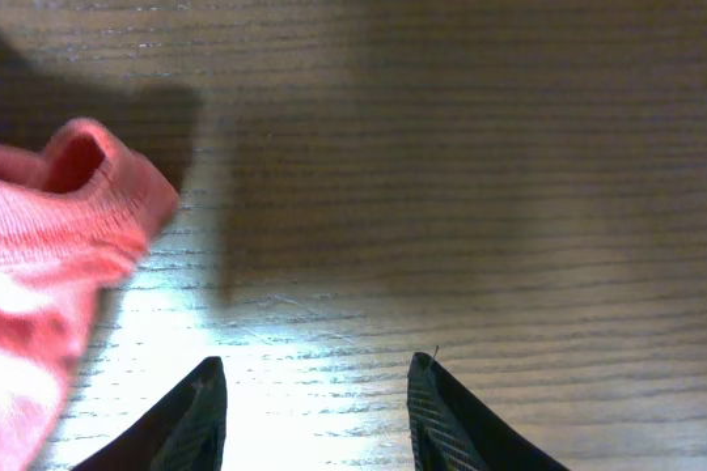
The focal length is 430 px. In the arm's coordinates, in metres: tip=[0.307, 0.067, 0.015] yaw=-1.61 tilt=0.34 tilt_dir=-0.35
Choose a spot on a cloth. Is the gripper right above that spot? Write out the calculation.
Cloth: at (28, 226)
Spot straight below the gripper: (304, 345)
Gap right in the image: about -0.063 m
Gap up in the image: about 0.036 m
Image right, in the arm's axes = (cos(yaw), sin(yaw)) = (cos(-1.61), sin(-1.61)) = (-0.039, -0.999)
Image up, in the arm's axes = (-sin(yaw), cos(yaw)) = (0.999, -0.039)
Move = gap right * image right + gap up * image up = -0.063 * (-0.039, -0.999) + 0.036 * (0.999, -0.039) = (0.038, 0.062) m
Goal = tip + move = (0.307, 0.067) + (0.038, 0.062) = (0.345, 0.129) m
Distance to move = sqrt(0.038^2 + 0.062^2) = 0.073 m
Lined up (within 0.02 m)? 0.073 >= 0.02, so no
